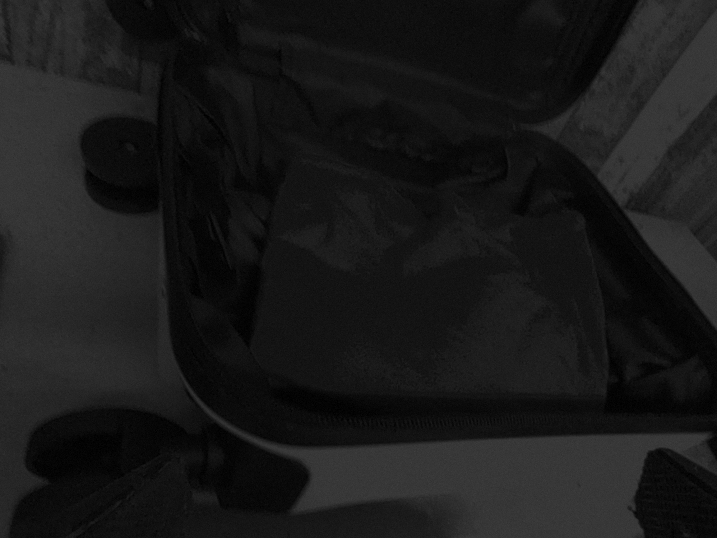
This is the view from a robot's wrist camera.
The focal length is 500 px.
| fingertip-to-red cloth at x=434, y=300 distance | 24 cm. |
